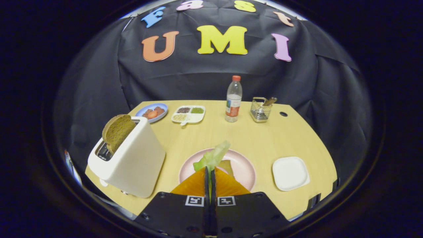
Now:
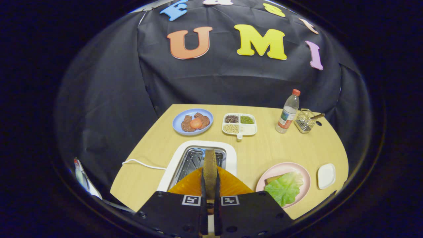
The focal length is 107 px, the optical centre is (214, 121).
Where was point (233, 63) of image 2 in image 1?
[194, 62]
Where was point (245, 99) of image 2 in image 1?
[205, 94]
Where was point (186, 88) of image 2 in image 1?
[154, 86]
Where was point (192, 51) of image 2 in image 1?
[159, 54]
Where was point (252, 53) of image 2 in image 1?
[212, 50]
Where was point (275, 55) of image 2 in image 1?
[235, 50]
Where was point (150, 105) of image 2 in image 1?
[125, 104]
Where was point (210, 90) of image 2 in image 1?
[174, 87]
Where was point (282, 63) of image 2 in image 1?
[242, 58]
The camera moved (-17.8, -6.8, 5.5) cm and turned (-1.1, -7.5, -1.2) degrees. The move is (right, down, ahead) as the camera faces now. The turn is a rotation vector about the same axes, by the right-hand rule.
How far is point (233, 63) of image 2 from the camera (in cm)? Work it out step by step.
Match in image 1: (194, 62)
Lens distortion: too large to triangulate
Depth by eye ≈ 59.6 cm
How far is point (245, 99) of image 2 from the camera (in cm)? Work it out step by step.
Match in image 1: (205, 94)
Lens distortion: too large to triangulate
Depth by eye ≈ 73.5 cm
